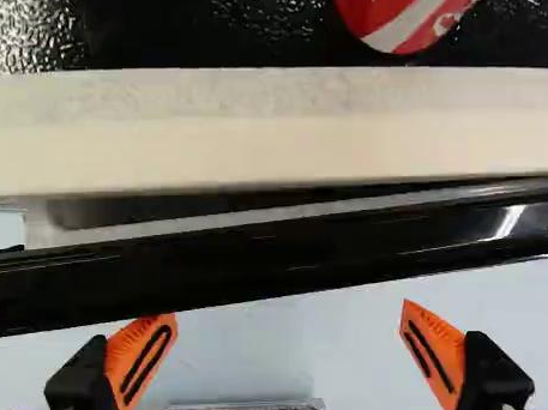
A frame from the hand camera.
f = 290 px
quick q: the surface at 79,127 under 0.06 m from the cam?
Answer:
no
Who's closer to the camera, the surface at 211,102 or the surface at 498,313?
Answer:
the surface at 211,102
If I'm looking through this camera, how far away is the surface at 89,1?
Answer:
0.134 m
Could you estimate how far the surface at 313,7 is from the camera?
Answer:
0.138 m
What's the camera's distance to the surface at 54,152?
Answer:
0.128 m
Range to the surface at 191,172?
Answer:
0.130 m
